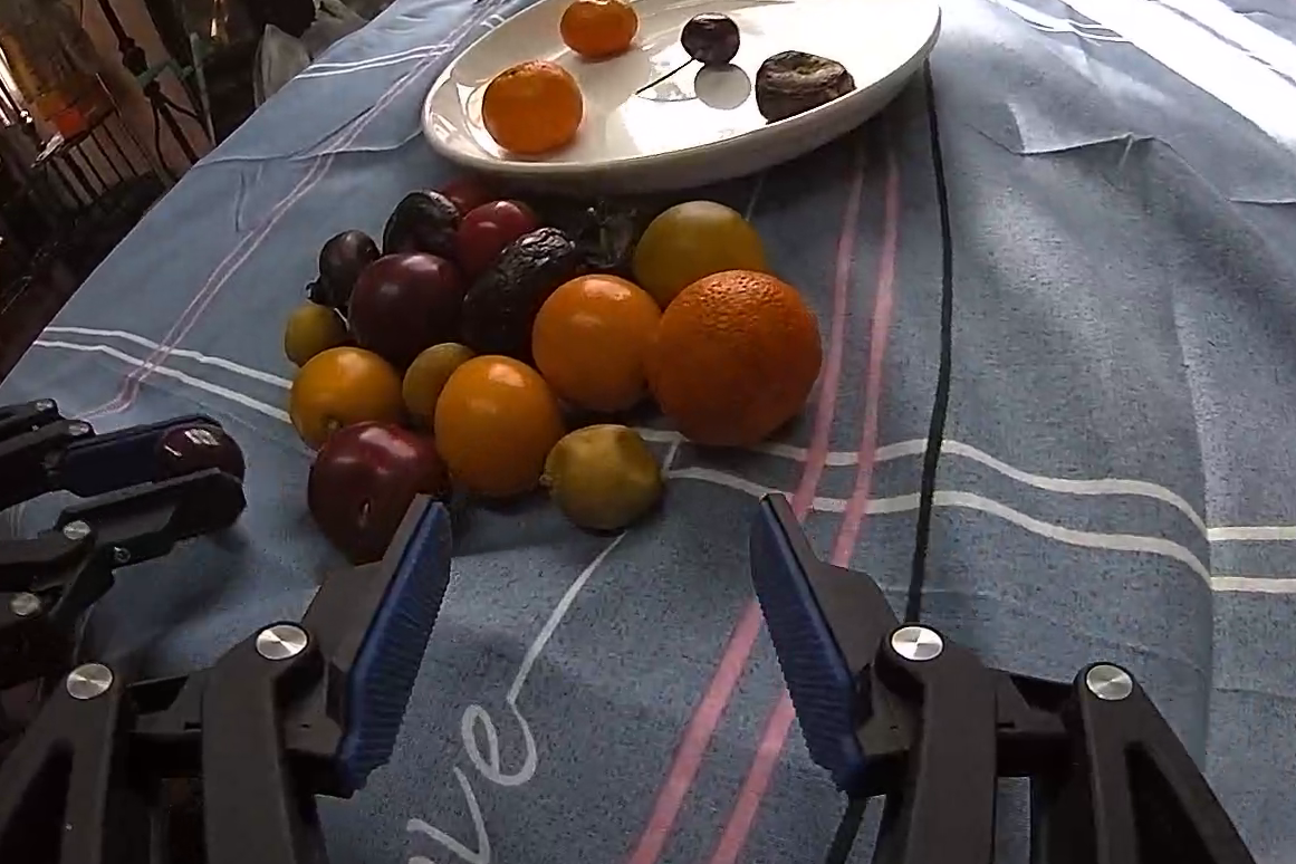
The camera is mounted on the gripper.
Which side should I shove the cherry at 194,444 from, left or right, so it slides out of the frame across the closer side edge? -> Right
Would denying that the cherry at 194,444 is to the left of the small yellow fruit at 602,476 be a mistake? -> Yes
